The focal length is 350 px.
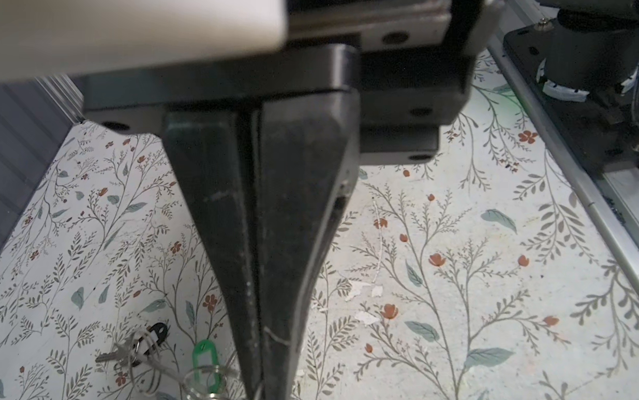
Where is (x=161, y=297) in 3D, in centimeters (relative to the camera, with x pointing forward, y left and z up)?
(34.0, 16.8, -9.6)

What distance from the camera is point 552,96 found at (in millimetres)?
375

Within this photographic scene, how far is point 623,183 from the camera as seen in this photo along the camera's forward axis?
0.32 metres

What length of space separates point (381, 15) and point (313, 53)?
0.62 inches

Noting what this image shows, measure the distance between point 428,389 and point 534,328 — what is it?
0.265 ft

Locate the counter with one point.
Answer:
(453, 343)

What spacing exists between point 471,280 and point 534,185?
3.90 inches

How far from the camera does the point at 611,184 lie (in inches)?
12.62

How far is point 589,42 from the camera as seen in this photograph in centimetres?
33.2

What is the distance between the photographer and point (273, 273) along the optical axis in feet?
0.28

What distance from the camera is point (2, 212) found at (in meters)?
0.50

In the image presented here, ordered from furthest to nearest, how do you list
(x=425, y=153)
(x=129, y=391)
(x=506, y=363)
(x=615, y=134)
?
(x=615, y=134)
(x=129, y=391)
(x=506, y=363)
(x=425, y=153)

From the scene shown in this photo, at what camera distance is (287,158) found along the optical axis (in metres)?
0.08

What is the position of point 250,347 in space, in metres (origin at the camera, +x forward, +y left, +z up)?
(0.095, 0.020, -0.039)

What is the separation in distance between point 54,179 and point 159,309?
0.39 m

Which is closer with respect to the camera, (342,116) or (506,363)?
(342,116)

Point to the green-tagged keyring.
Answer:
(205, 359)

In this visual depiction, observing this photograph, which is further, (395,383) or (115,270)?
(115,270)

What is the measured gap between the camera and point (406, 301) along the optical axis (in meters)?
0.29
